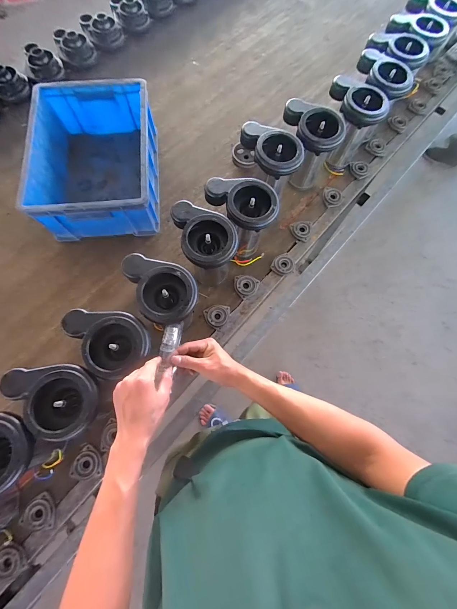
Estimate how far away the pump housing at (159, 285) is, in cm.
55.7
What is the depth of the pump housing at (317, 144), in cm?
74.9
